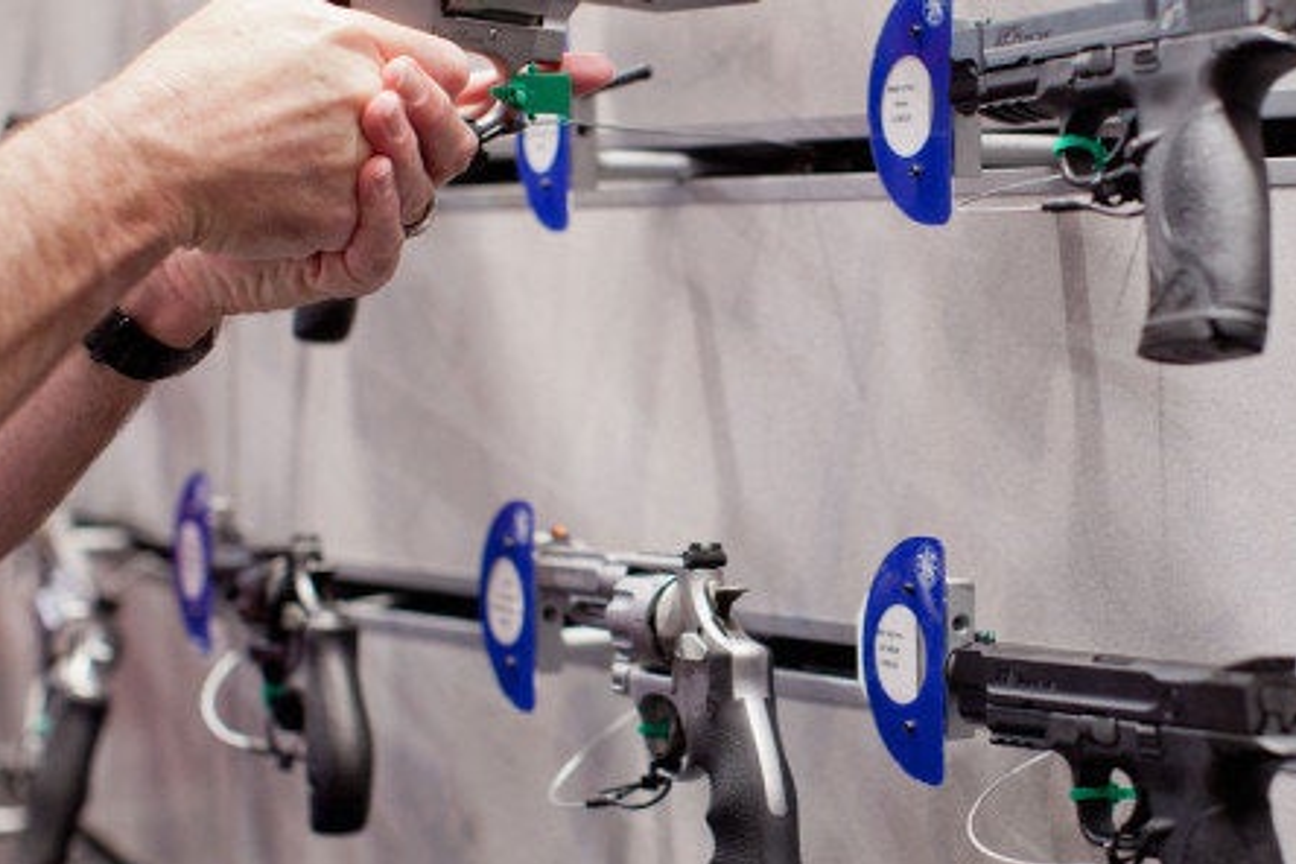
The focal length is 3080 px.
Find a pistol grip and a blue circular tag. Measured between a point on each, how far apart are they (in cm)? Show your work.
Pistol grip: at (1209, 205), depth ≈ 118.9 cm
Blue circular tag: at (909, 655), depth ≈ 138.1 cm
Gap across the image ≈ 21.7 cm
Depth gap = 138.1 − 118.9 = 19.2 cm
Total distance = √(gap across the image² + depth gap²) = √(21.7² + 19.2²) = 29.0 cm
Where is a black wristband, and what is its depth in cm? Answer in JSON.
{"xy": [141, 351], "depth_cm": 143.3}
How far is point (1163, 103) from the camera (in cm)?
121.4
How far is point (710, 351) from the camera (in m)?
1.617
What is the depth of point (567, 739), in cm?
172.9
